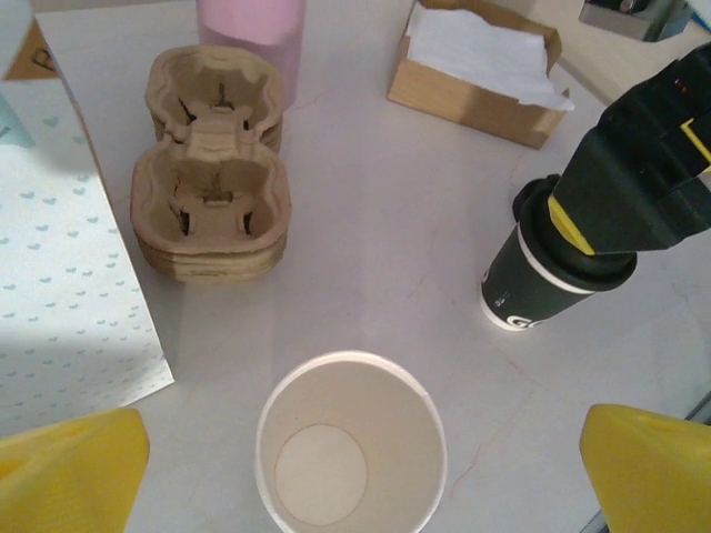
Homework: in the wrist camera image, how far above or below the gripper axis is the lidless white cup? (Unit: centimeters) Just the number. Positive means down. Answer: 16.5
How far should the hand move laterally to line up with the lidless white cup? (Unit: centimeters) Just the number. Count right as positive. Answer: -0.6
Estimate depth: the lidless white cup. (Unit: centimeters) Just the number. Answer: 29.2
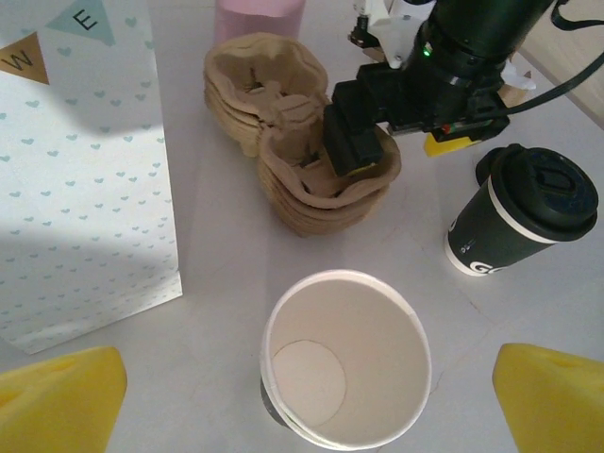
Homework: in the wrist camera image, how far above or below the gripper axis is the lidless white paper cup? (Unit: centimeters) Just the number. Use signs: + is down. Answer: 14.6
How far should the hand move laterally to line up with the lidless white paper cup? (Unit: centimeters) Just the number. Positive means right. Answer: 3.1
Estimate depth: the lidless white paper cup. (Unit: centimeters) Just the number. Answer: 27.8
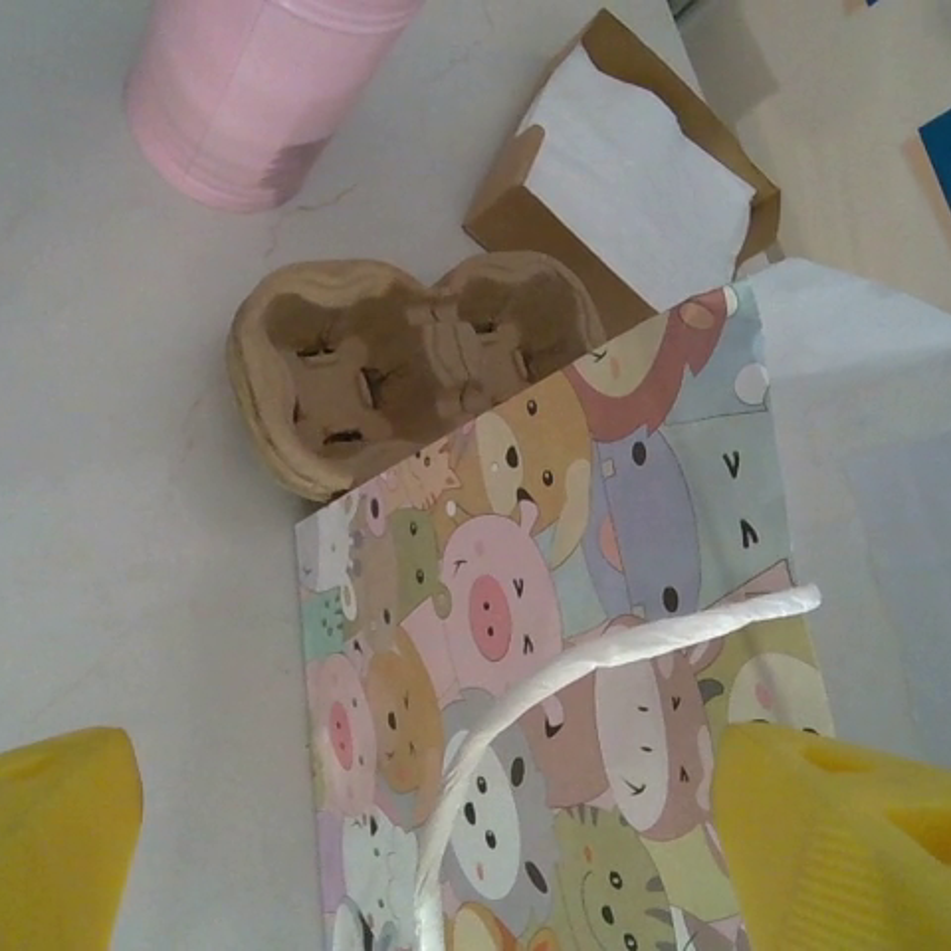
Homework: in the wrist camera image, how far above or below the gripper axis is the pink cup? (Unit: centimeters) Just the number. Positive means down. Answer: -7.8
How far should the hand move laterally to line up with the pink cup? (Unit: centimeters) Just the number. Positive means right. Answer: -7.9
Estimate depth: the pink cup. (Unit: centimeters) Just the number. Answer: 34.0
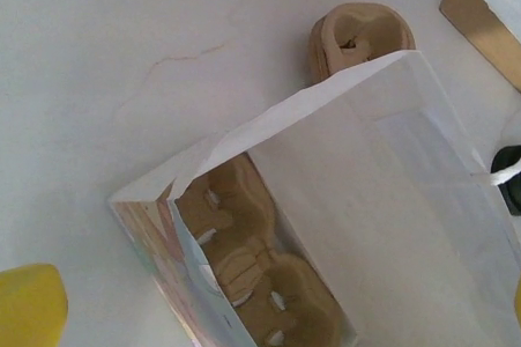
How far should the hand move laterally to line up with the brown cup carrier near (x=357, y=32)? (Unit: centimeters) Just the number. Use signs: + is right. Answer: 7.0
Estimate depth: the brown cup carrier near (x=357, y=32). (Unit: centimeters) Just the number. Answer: 44.9
